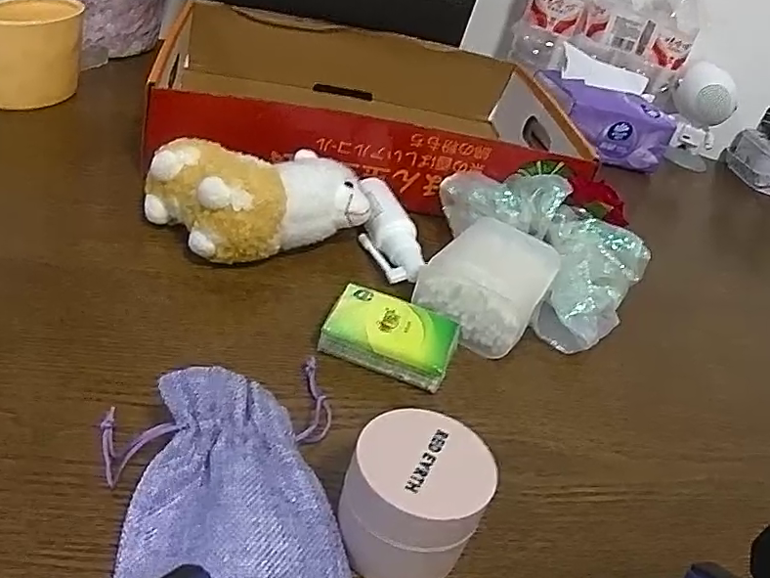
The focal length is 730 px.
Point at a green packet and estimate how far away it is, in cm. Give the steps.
Position in the image: (388, 333)
Opposite edges: (328, 313), (450, 358)
Size in the image = √((450 − 328)² + (358 − 313)²) = 130 px
Physical size ≈ 6.8 cm
Distance = focal length × physical size ÷ size in the image = 730 × 6.8 ÷ 130 = 38.2 cm
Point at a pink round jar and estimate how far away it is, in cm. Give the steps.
Position in the image: (420, 497)
Opposite edges: (344, 477), (479, 524)
Size in the image = √((479 − 344)² + (524 − 477)²) = 143 px
Physical size ≈ 5.3 cm
Distance = focal length × physical size ÷ size in the image = 730 × 5.3 ÷ 143 = 27.1 cm
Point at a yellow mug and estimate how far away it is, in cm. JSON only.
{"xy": [25, 53], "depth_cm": 45.7}
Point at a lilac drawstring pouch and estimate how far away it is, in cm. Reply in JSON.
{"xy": [237, 525], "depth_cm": 25.7}
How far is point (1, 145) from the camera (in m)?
0.443
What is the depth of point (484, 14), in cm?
75.5
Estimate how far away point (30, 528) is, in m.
0.252
